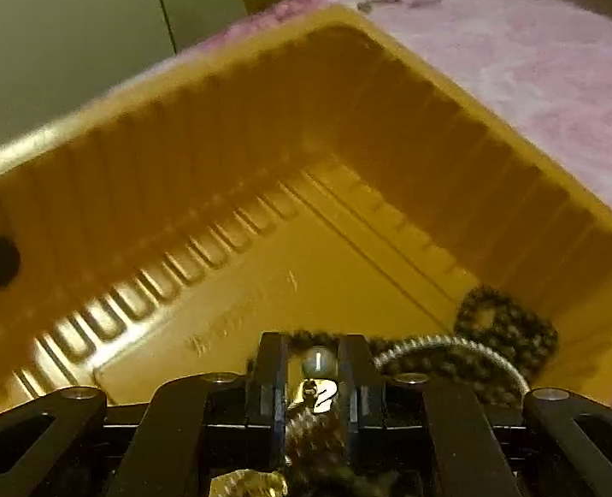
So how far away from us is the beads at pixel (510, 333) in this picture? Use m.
0.277 m from the camera.
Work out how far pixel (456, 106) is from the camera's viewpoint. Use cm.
28.9 cm.
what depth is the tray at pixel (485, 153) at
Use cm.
I'd say 28.9 cm.
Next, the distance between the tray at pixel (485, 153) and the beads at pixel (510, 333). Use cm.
roughly 8.4 cm
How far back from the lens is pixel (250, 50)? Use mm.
That's 275 mm.
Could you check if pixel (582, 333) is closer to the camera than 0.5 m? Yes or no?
yes
